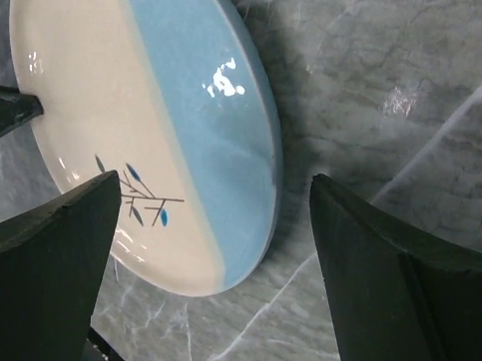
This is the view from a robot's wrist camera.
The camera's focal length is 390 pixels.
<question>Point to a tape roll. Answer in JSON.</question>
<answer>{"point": null}</answer>
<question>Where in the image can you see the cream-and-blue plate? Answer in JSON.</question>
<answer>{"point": [148, 87]}</answer>
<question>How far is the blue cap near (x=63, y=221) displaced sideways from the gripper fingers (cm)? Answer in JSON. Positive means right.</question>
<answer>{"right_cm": null}</answer>
